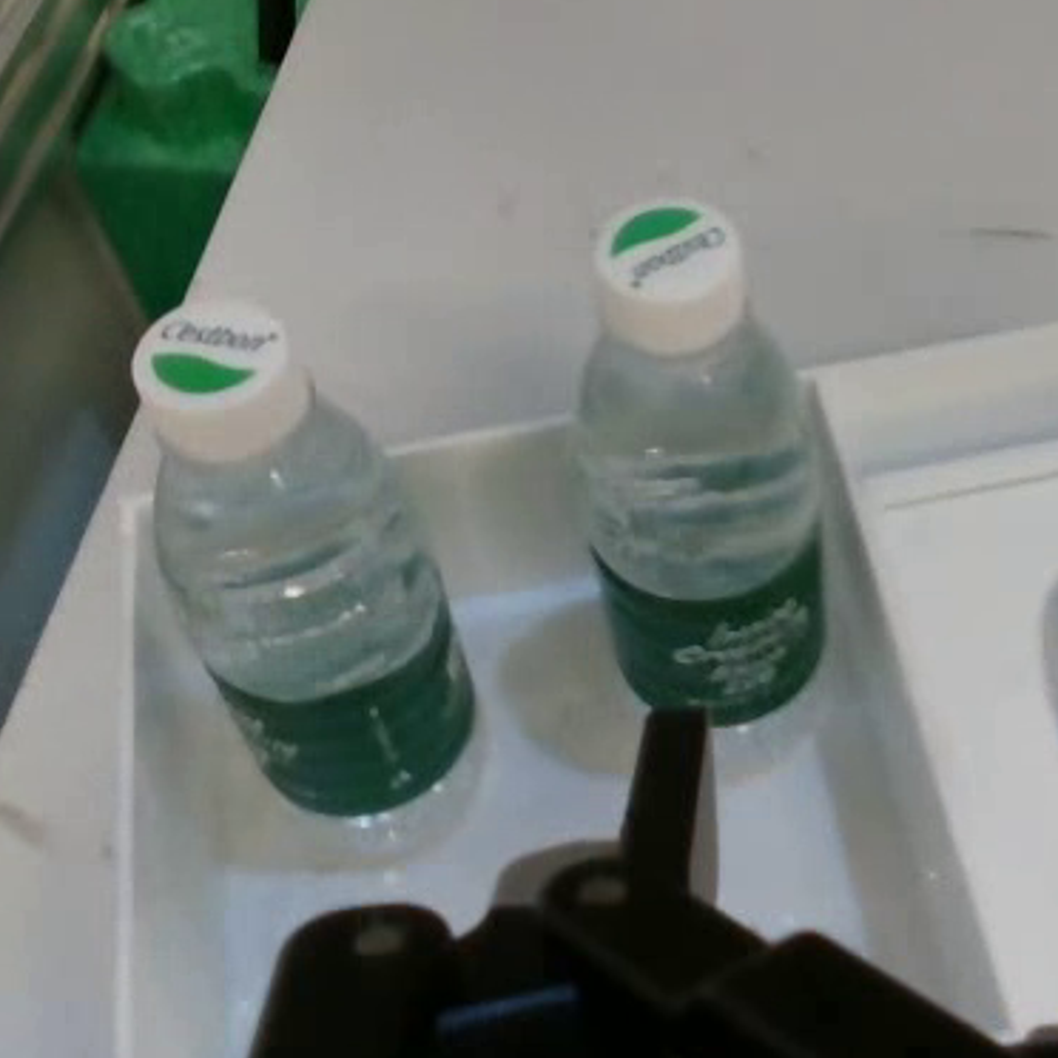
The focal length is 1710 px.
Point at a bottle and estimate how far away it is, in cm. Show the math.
Pixel: (692, 419)
Edge pixels: (582, 484), (812, 441)
Apparent size = sqrt((812 - 582)**2 + (484 - 441)**2) = 234 px
Physical size ~ 5.6 cm
Distance from the camera = focal length * physical size / apparent size = 1710 * 5.6 / 234 = 40.9 cm
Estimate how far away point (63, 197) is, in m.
0.89
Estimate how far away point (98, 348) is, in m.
0.98
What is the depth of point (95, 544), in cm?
55.0
